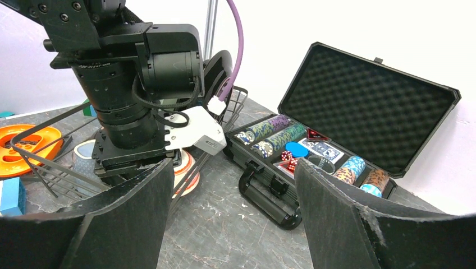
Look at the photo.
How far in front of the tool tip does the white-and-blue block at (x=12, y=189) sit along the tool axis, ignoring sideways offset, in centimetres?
8.6 centimetres
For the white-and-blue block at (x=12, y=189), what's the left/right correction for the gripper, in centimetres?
33.9 centimetres to the left
